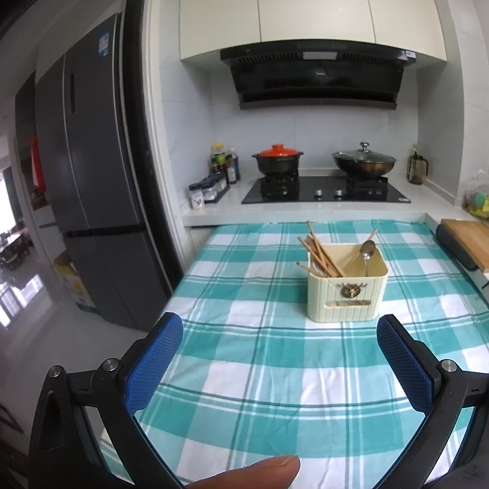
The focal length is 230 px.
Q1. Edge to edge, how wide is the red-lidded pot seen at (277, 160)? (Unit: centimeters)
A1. Looks like 20.0 centimeters.

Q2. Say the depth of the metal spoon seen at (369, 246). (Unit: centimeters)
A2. 48.9 centimeters.

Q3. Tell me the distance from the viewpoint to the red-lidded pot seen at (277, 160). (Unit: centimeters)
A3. The red-lidded pot seen at (277, 160) sits about 99.8 centimeters away.

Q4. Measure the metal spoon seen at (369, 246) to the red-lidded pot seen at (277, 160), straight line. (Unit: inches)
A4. Looks like 26.7 inches.

